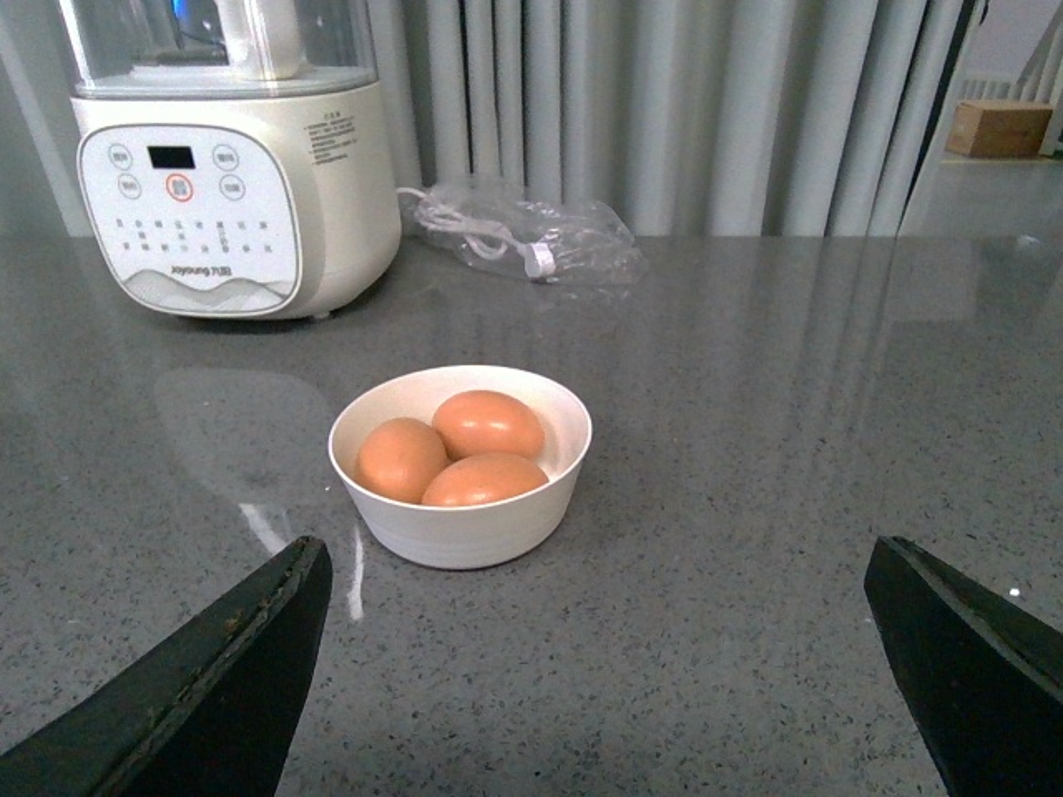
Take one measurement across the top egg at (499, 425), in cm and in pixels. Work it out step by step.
Physical span ≈ 5.3 cm
Opposite edges: (432, 425), (542, 425)
Apparent span = 542 − 432 = 110 px
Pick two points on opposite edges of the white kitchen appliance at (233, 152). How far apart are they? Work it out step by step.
Physical span ≈ 21.2 cm
Opposite edges: (79, 170), (386, 135)
Apparent span = √((386 − 79)² + (170 − 135)²) = 309 px
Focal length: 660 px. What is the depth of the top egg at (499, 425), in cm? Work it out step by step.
Depth = focal length × physical span ÷ apparent span = 660 × 5.3 ÷ 110 = 31.8 cm
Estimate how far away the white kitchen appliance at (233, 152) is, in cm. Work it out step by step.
Depth = focal length × physical span ÷ apparent span = 660 × 21.2 ÷ 309 = 45.3 cm
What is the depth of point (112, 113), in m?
0.42
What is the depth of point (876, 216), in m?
0.72
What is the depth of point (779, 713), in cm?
22.6
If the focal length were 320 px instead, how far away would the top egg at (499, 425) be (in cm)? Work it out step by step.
Depth = focal length × physical span ÷ apparent span = 320 × 5.3 ÷ 110 = 15.4 cm
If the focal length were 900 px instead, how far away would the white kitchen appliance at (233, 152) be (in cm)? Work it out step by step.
Depth = focal length × physical span ÷ apparent span = 900 × 21.2 ÷ 309 = 61.7 cm
